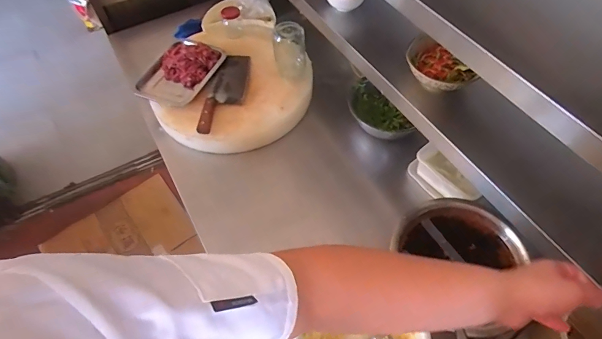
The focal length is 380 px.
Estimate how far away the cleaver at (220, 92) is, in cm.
102.7
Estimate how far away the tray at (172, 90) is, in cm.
106.3
